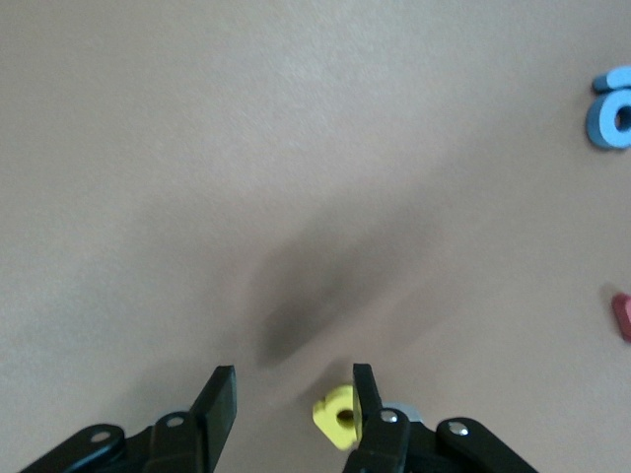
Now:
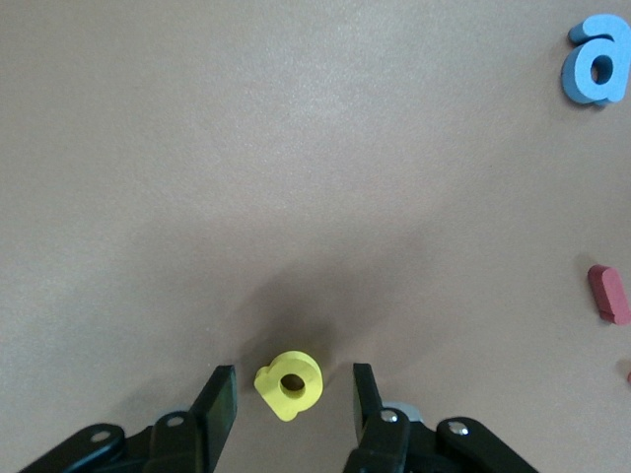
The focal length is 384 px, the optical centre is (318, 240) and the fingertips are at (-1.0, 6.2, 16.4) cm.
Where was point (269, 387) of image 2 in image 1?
[328, 422]
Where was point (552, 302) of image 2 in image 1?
[575, 324]
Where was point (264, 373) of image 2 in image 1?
[322, 410]
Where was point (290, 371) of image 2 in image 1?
[344, 406]
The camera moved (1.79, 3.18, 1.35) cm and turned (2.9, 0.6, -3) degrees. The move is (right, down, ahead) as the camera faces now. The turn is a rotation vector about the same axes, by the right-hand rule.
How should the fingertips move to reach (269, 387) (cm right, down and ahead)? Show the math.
Same point in image 1: (328, 422)
Lens distortion: small
With the camera's turn undone = (328, 422) rotated by (-2.9, -0.6, 3) degrees = (314, 447)
Shift in y = 447 - 387 = 60 px
Pixels from centre = 447 - 240 = 207 px
Depth = (focal length * move down - pixels from centre * move ahead) / shift = (384 * 3.18 - 207 * 1.35) / 60 = (1221.12 - 279.45) / 60 = 941.67 / 60 = 15.7 cm
Right of the camera = (x - centre x) * depth / focal length = (269 - 318) * 15.7 / 384 = -2.0 cm
Down from the camera = (y - centre y) * depth / focal length = (387 - 240) * 15.7 / 384 = 6.0 cm
Offset = (right, down, depth) - fingertips = (-2.0, 6.0, 15.7) - (-1.0, 6.2, 16.4) = (-1.0, -0.2, -0.7) cm
Would the fingertips close on that exact spot? yes
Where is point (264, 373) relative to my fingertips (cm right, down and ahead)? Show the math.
Same point in image 1: (322, 410)
Lens distortion: small
With the camera's turn undone = (322, 410) rotated by (-2.9, -0.6, 3) degrees = (308, 434)
Shift in y = 434 - 373 = 61 px
Pixels from centre = 434 - 240 = 194 px
Depth = (focal length * move down - pixels from centre * move ahead) / shift = (384 * 3.18 - 194 * 1.35) / 61 = (1221.12 - 261.9) / 61 = 959.22 / 61 = 15.7 cm
Right of the camera = (x - centre x) * depth / focal length = (264 - 318) * 15.7 / 384 = -2.2 cm
Down from the camera = (y - centre y) * depth / focal length = (373 - 240) * 15.7 / 384 = 5.4 cm
Offset = (right, down, depth) - fingertips = (-2.2, 5.4, 15.7) - (-1.0, 6.2, 16.4) = (-1.2, -0.8, -0.7) cm
Would the fingertips close on that exact spot? yes
